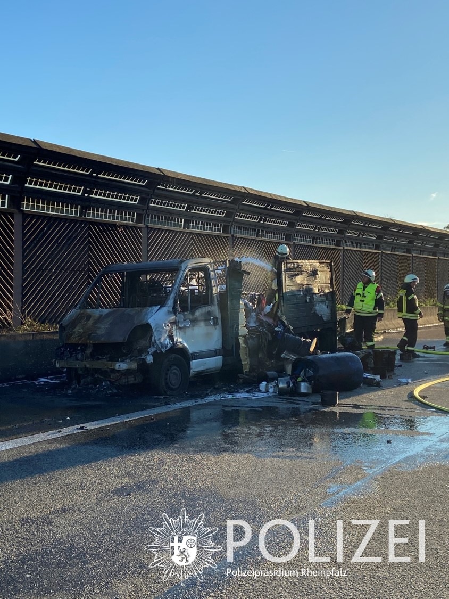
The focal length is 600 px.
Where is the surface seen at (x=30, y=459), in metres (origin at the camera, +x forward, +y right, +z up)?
(5.67, -1.83, -1.51)

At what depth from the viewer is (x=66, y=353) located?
939 cm

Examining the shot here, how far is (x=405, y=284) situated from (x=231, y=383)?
5.98 meters

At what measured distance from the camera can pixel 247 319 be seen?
1054 centimetres

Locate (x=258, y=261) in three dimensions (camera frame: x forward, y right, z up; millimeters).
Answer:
(17828, 1004, 1123)

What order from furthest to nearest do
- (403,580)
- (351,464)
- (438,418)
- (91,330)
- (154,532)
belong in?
(91,330)
(438,418)
(351,464)
(154,532)
(403,580)

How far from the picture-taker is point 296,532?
156 inches

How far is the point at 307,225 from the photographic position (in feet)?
65.0

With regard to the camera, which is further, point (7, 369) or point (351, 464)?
point (7, 369)

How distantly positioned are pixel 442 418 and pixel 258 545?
4.59m

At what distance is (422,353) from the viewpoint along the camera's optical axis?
14.9 meters

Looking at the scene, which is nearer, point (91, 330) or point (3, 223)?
point (91, 330)

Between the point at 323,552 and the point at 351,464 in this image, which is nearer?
the point at 323,552

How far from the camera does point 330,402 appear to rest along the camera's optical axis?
837cm

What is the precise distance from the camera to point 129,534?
3.93 m

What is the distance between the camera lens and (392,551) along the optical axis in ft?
12.1

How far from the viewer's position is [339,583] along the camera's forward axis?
130 inches

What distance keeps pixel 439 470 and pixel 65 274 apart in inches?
362

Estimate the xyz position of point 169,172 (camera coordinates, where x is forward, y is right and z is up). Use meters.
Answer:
(13.97, -1.27, 2.95)

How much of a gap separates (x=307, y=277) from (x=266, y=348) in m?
2.23

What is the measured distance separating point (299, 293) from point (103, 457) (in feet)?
21.7

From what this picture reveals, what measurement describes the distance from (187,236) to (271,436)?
931cm

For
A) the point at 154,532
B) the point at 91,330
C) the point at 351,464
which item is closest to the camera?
the point at 154,532
